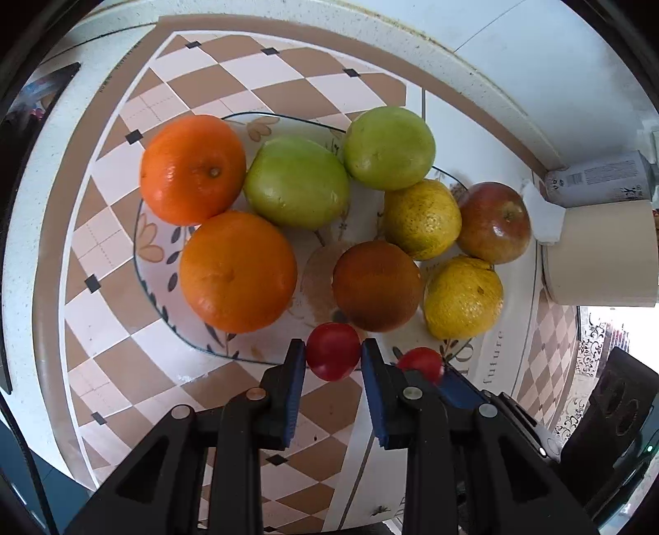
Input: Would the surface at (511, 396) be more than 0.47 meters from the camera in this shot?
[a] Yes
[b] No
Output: b
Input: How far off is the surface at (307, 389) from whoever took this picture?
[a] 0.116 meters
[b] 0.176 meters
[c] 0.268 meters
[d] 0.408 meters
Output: b
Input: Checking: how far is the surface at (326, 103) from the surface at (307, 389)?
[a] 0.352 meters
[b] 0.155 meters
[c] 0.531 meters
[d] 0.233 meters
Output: d
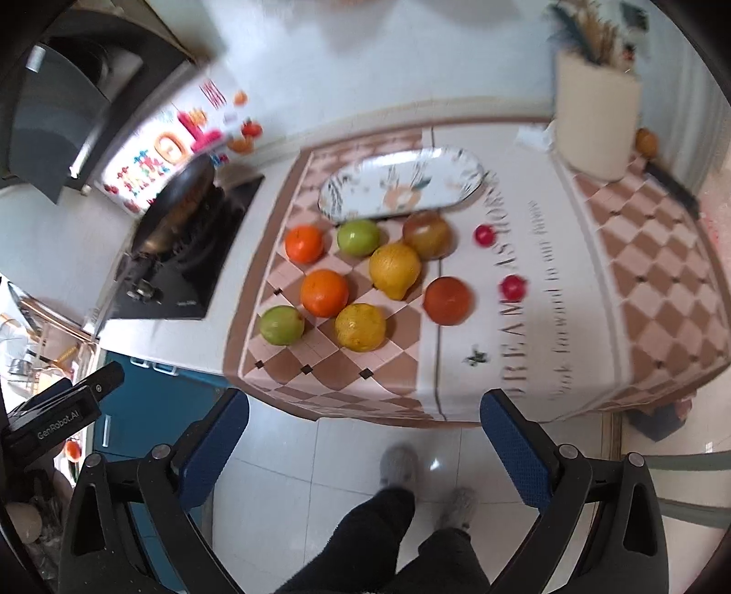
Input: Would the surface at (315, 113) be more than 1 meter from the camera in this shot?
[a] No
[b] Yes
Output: a
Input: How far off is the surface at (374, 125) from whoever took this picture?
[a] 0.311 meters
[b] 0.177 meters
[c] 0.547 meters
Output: c
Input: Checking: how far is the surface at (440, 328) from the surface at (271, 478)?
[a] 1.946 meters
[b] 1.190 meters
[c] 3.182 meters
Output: b
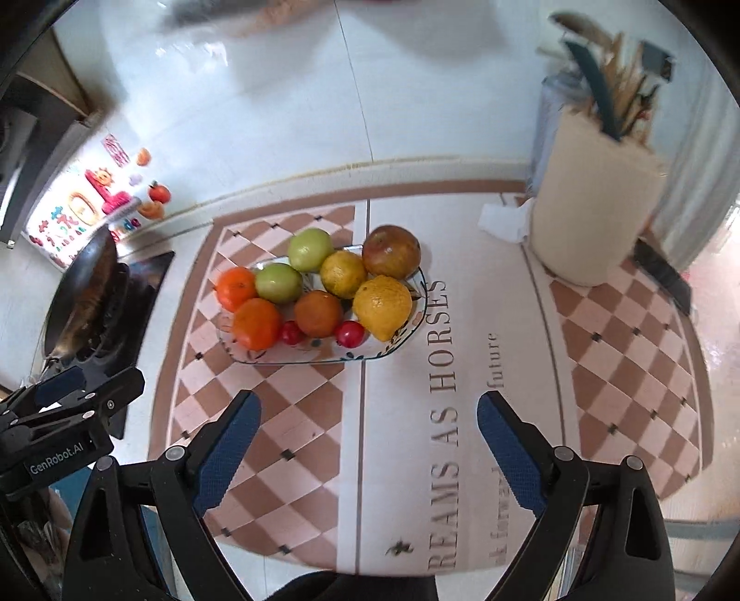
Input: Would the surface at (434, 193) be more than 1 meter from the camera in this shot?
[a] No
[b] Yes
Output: a
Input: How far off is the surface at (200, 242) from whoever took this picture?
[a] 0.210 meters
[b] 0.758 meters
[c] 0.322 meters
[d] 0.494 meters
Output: d
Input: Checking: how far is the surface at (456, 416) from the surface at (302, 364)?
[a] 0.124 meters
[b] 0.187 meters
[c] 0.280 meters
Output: b
